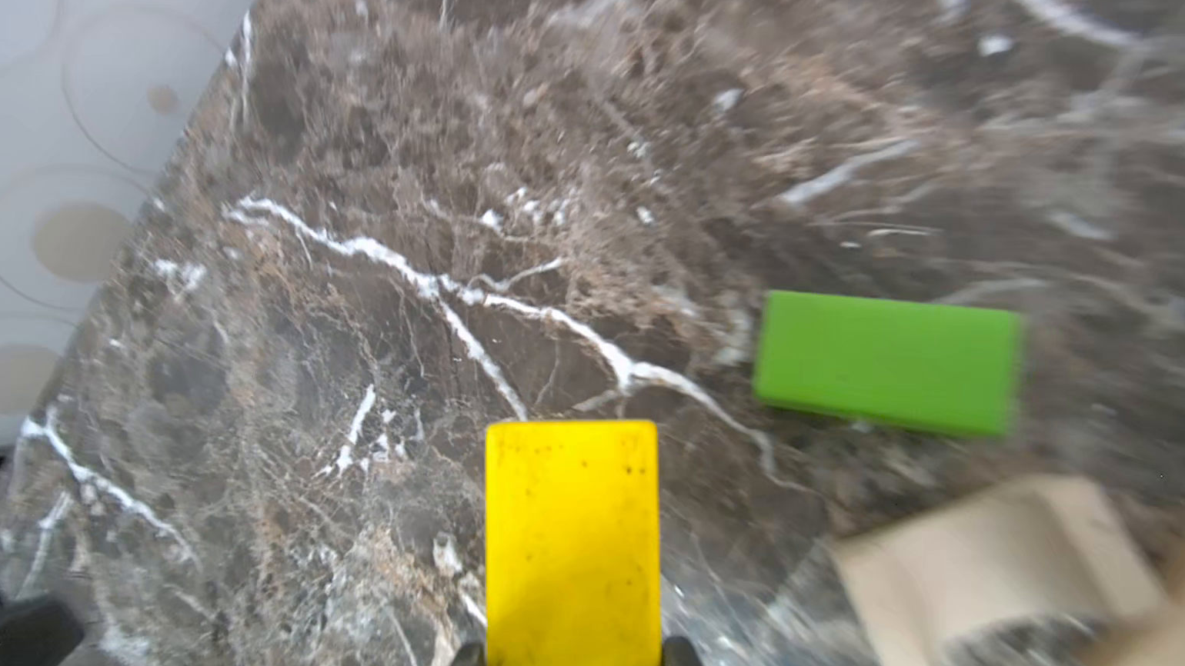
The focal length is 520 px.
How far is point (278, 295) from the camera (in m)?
0.268
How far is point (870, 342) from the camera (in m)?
0.141
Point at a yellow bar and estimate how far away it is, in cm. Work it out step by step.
Pixel: (569, 475)
Edges: (487, 631), (659, 629)
Size in the image = sqrt((659 - 487)^2 + (631 - 629)^2) = 172 px
Actual size: about 2.8 cm
Depth = focal length * actual size / size in the image = 520 * 2.8 / 172 = 8.5 cm
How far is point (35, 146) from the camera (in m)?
0.326
